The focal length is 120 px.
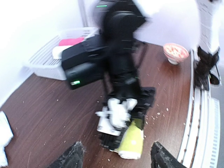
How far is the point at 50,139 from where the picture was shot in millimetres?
287

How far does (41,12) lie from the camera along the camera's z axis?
17.99 inches

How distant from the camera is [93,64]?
0.586 ft

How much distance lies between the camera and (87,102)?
370 millimetres

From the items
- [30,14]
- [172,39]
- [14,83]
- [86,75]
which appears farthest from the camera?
[172,39]

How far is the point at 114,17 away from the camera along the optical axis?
0.122m

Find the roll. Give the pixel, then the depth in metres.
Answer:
(133, 141), 0.232 metres

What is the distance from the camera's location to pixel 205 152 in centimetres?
21.8

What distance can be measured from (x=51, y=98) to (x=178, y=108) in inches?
17.33

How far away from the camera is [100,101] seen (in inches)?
14.44

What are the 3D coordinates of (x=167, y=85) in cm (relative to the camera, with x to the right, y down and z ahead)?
(18.8, -0.7, 39.1)

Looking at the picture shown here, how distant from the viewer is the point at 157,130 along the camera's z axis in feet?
0.946

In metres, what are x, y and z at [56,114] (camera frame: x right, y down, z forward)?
(-0.192, 0.088, 0.346)

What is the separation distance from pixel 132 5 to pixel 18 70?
2.029 ft

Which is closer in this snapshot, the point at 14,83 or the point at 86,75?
the point at 86,75

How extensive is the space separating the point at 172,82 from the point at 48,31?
0.679 m

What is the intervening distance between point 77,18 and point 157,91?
2.334 ft

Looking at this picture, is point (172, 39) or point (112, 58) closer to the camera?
point (112, 58)
